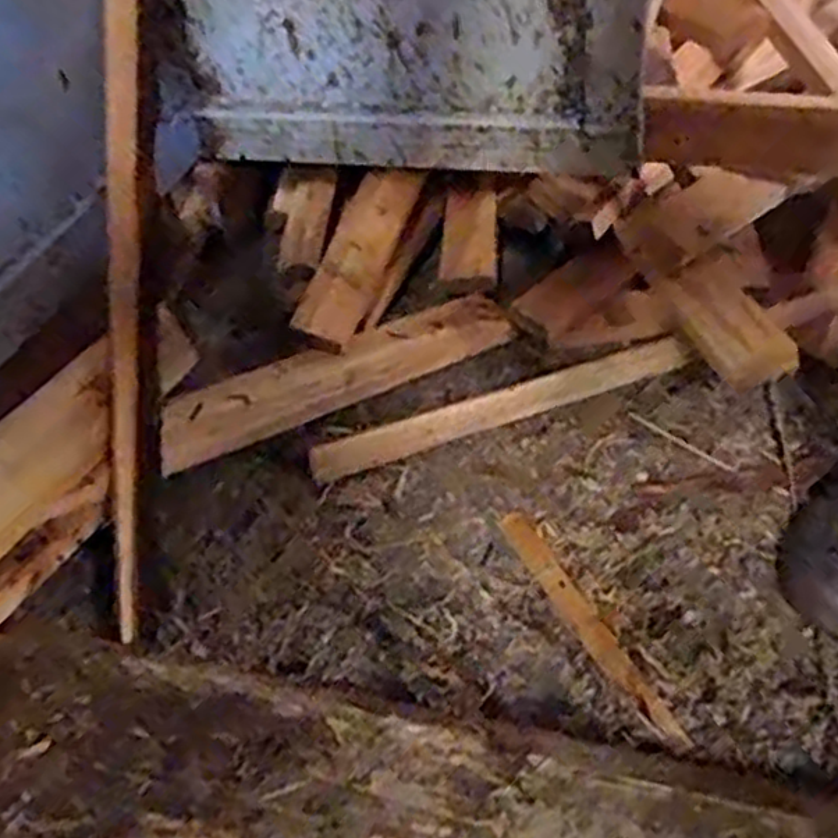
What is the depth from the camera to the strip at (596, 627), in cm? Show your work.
Opposite edges: (504, 515), (680, 750)
True size parallel to the image plane ≈ 17.3 cm
Apparent size = √((680 − 504)² + (750 − 515)²) = 294 px
Focal length ≈ 880 px
Depth = focal length × true size / apparent size = 880 × 17.3 / 294 = 51.8 cm
